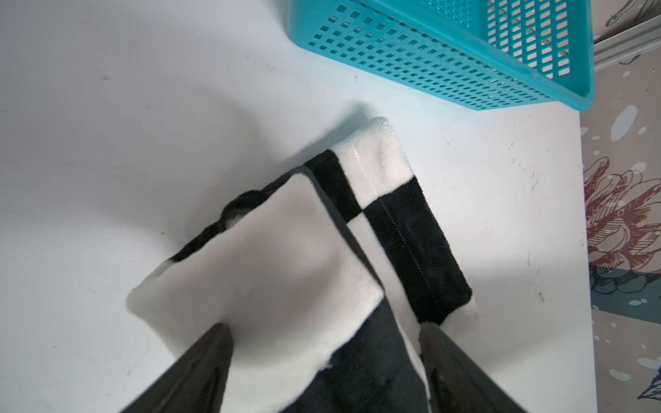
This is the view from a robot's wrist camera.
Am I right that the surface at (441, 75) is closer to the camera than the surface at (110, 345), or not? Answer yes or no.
No.

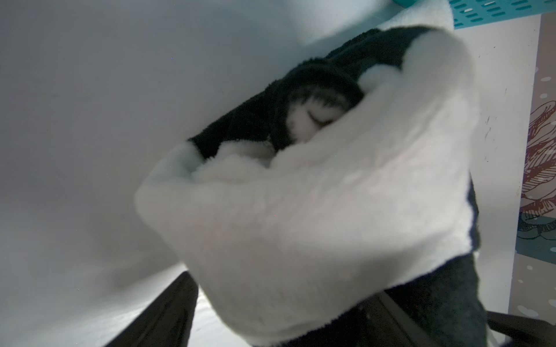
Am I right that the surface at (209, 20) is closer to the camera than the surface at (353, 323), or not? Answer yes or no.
No.

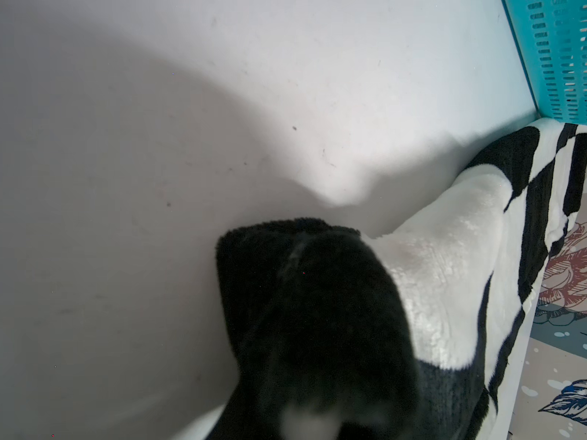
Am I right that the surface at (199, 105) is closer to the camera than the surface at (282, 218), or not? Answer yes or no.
Yes.

